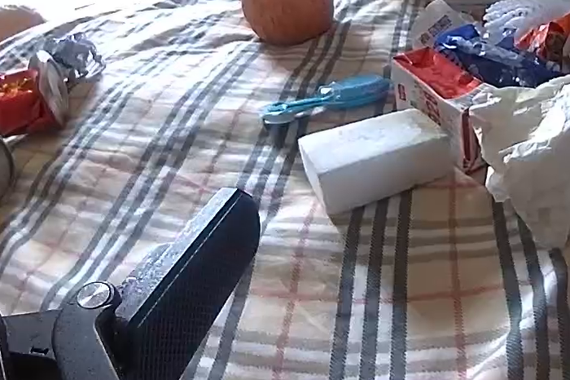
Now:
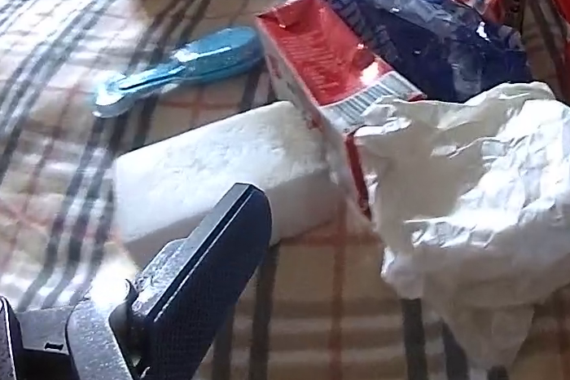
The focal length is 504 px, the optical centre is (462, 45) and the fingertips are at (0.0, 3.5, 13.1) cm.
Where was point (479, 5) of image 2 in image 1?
[533, 51]
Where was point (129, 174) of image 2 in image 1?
[313, 144]
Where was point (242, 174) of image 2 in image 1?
[395, 141]
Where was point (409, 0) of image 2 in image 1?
[491, 48]
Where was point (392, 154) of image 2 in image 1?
[490, 120]
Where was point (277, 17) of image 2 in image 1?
[406, 58]
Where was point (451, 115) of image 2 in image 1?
[524, 94]
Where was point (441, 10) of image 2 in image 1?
[511, 52]
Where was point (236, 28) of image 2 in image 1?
[362, 76]
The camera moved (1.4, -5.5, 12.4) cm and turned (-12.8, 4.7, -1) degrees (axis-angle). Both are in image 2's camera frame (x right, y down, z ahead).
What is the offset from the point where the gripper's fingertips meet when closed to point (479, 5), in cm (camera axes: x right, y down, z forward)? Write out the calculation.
Same point in image 1: (533, 51)
Lens distortion: small
With the camera's turn undone = (533, 51) rotated by (12.8, -4.7, 1) degrees = (493, -62)
Disparity in y = -62 - 5 = -67 px
Pixels from centre = -62 - 45 = -107 px
Depth = (focal length * move down - pixels from centre * move ahead) / disparity = (504 * (-5.5) - (-107) * 12.4) / (-67) = (-2772 - (-1326.8)) / (-67) = -1445.2 / (-67) = 21.6 cm
Right of the camera = (x - centre x) * depth / focal length = (479 - 462) * 21.6 / 504 = 0.7 cm
Down from the camera = (y - centre y) * depth / focal length = (5 - 45) * 21.6 / 504 = -1.7 cm
Offset = (right, down, depth) - fingertips = (0.7, -1.7, 21.6) - (0.0, 3.5, 13.1) = (0.7, -5.2, 8.5) cm
Would the fingertips close on that exact spot? no
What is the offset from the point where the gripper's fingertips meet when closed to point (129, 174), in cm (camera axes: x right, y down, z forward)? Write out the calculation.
Same point in image 1: (313, 144)
Lens distortion: too large to triangulate
Depth ≈ 15.1 cm
Right of the camera ≈ -12.3 cm
Down from the camera ≈ 4.7 cm
Offset = (right, down, depth) - fingertips = (-12.3, 4.7, 15.1) - (0.0, 3.5, 13.1) = (-12.3, 1.2, 2.0) cm
Would the fingertips close on that exact spot? no
